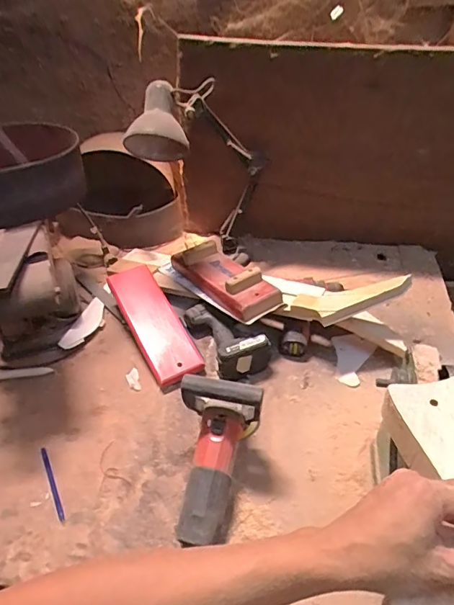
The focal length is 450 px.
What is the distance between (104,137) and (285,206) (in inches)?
19.45

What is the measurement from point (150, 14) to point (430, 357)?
826 millimetres

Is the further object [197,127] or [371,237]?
[371,237]

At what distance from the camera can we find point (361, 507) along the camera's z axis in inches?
14.01

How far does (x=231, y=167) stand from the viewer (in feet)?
3.355

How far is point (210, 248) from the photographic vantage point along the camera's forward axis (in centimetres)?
100.8

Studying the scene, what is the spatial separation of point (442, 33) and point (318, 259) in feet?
1.905

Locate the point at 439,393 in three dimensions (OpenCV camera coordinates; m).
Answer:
(0.223, 0.096, 0.475)

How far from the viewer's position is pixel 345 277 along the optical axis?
1.124m

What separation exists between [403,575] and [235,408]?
0.415 meters

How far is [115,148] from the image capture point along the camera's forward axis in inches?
41.21

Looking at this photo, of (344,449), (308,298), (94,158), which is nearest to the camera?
(344,449)

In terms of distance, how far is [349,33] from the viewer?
98.1 centimetres

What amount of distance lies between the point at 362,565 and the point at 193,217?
3.309 ft

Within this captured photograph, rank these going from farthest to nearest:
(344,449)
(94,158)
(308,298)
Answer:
(94,158)
(308,298)
(344,449)

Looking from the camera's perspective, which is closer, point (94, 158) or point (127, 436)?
point (127, 436)

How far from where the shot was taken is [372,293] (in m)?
0.831

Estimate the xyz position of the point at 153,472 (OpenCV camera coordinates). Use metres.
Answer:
(-0.120, 0.278, 0.741)

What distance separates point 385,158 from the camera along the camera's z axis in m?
1.001

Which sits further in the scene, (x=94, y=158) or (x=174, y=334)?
(x=94, y=158)

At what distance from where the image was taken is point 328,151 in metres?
0.981

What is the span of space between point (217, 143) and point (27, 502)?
2.513ft

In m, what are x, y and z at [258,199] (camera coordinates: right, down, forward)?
(0.076, -0.250, 1.098)
